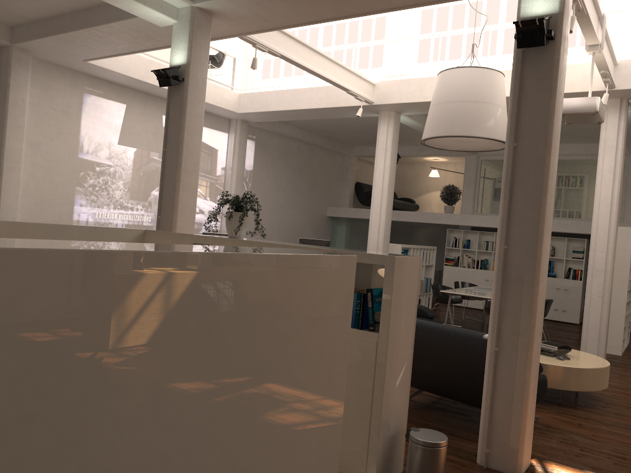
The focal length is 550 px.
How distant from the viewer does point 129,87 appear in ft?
41.7

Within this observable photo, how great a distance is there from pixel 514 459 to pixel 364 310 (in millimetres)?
2023

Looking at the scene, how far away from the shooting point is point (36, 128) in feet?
36.2

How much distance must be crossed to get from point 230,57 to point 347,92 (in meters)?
5.44

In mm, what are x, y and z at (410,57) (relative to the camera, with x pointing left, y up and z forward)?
(-2249, 4248, 13033)

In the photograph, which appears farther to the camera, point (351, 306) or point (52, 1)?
point (52, 1)

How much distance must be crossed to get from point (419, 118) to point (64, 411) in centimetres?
1303

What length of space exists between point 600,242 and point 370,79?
5711mm

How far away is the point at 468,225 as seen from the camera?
17.4 metres

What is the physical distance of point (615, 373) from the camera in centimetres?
975

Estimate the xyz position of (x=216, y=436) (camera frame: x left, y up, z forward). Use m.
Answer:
(0.50, -1.03, 2.82)

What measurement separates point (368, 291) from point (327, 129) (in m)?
13.7

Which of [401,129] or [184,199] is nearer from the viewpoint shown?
[184,199]

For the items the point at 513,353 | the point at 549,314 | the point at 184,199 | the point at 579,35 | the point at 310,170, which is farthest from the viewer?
the point at 310,170

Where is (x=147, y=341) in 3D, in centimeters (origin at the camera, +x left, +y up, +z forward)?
(73, -46, 240)

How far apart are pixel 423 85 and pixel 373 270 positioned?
770cm

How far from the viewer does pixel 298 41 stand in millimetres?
9864

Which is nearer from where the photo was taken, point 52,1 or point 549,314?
point 52,1

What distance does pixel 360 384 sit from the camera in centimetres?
453

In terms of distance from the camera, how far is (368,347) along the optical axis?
14.8 feet

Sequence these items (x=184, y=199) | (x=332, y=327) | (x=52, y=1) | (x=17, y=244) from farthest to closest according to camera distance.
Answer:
1. (x=52, y=1)
2. (x=184, y=199)
3. (x=332, y=327)
4. (x=17, y=244)

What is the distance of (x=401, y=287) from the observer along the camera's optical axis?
4.55m

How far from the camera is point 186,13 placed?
7603 mm
